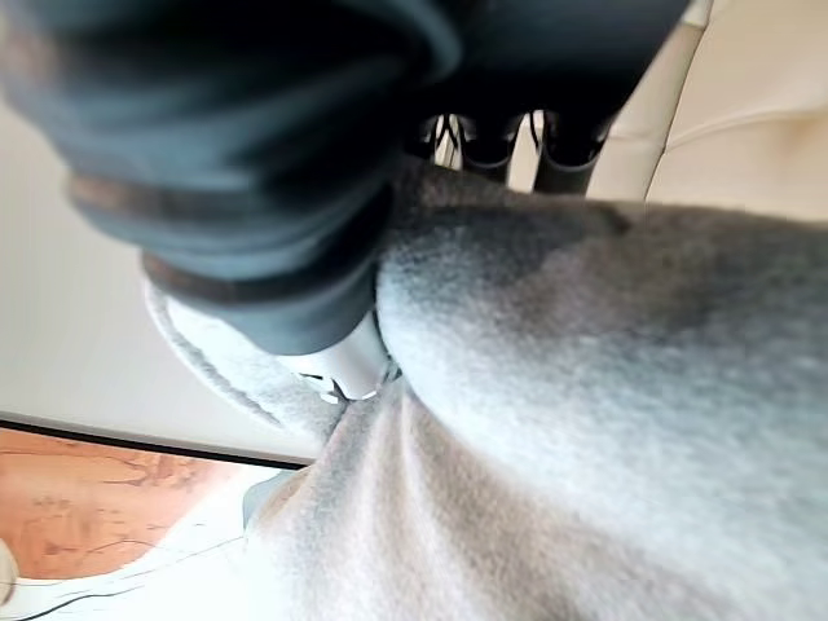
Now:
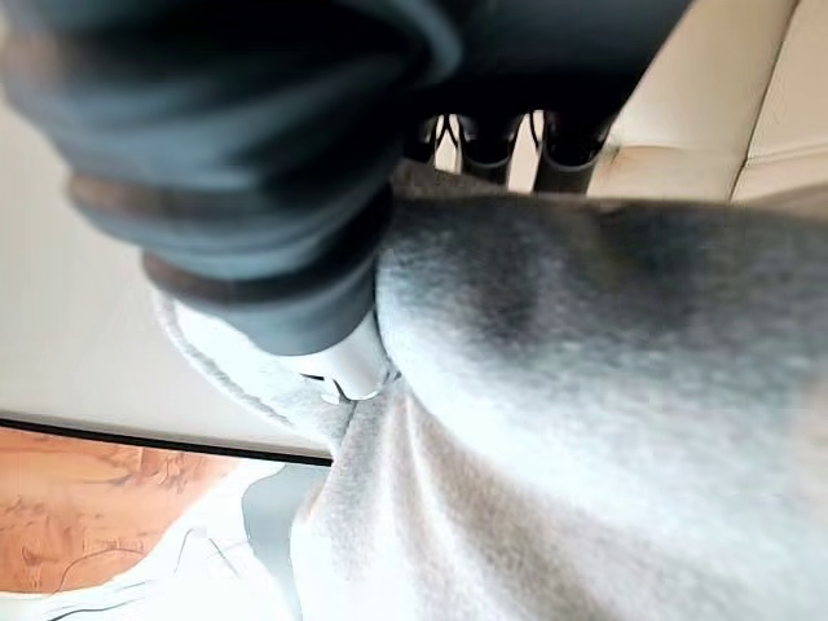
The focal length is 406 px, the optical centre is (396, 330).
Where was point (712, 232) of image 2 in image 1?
on the gripper
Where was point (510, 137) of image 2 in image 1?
on the gripper
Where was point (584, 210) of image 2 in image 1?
on the gripper
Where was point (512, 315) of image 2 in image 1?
moved
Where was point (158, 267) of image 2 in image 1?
on the gripper
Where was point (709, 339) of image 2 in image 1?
moved
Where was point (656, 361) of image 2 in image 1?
moved
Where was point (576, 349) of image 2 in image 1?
moved
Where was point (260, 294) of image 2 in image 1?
on the gripper
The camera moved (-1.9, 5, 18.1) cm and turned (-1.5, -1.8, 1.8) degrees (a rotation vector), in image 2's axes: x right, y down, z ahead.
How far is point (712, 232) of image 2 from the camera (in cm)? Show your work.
In image 1: it moves with the camera, so can't triangulate
Depth by eye ~ 6.2 cm
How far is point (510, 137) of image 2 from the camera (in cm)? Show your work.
In image 1: it moves with the camera, so can't triangulate
Depth by eye ~ 10.6 cm
